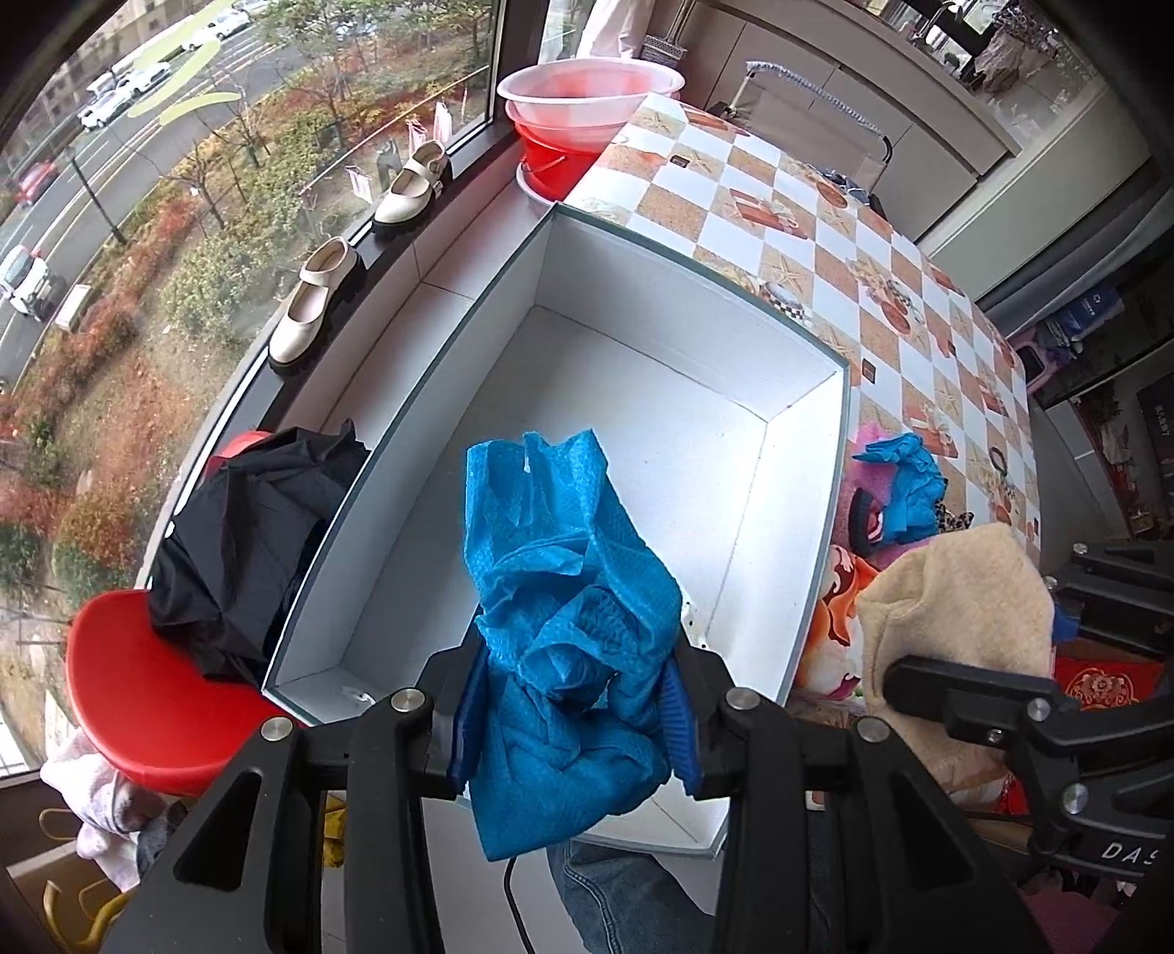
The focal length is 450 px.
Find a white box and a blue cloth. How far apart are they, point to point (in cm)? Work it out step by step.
White box: at (808, 529), depth ≈ 21.6 cm
Blue cloth: at (566, 602), depth ≈ 9.5 cm
Gap across the image ≈ 12.5 cm
Depth gap = 21.6 − 9.5 = 12.1 cm
Total distance = √(gap across the image² + depth gap²) = √(12.5² + 12.1²) = 17.4 cm
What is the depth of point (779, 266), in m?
0.381
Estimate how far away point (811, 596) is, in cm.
19.1
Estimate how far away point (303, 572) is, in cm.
38.2
